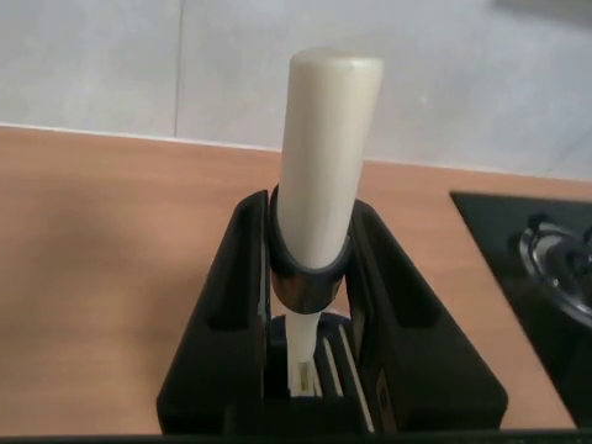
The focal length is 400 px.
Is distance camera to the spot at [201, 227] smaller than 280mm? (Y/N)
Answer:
N.
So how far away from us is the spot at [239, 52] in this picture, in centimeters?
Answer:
57.9cm.
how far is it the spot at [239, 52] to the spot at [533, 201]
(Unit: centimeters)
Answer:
67.1cm.
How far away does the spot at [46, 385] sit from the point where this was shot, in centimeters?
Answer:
36.9cm.
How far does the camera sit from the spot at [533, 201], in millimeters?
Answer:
855mm.
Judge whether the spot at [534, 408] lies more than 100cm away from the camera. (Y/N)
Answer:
N.
